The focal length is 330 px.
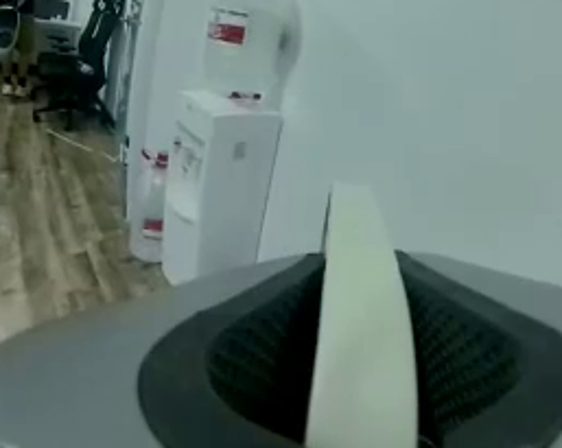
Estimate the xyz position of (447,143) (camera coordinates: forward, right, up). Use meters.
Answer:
(0.714, 0.398, 0.178)

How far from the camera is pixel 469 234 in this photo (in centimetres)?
74.3

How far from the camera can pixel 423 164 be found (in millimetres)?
781

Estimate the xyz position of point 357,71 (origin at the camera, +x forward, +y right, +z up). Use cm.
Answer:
(84.5, 20.9, 42.7)

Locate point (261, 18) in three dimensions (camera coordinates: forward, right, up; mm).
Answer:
(867, -83, 602)

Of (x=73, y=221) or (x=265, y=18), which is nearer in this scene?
(x=265, y=18)

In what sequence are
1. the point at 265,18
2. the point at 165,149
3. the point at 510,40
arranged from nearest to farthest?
the point at 510,40 < the point at 265,18 < the point at 165,149

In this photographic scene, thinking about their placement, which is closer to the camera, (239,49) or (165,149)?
(239,49)

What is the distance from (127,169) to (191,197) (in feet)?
2.20

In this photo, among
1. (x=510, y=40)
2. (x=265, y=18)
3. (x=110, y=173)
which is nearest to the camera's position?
(x=510, y=40)

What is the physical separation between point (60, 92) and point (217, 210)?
2607 millimetres

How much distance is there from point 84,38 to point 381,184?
11.693 feet

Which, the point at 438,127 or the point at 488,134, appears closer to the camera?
the point at 488,134

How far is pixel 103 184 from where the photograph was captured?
2.05 meters

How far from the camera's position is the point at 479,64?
59.2cm

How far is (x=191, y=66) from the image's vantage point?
1411 mm

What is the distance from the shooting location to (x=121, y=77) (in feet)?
8.47

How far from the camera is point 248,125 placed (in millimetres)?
1037

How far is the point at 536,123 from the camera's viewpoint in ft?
1.79

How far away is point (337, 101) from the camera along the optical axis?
0.93m

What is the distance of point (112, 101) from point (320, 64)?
102.55 inches

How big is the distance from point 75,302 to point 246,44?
116.5cm

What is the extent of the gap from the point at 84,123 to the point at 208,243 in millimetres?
2387
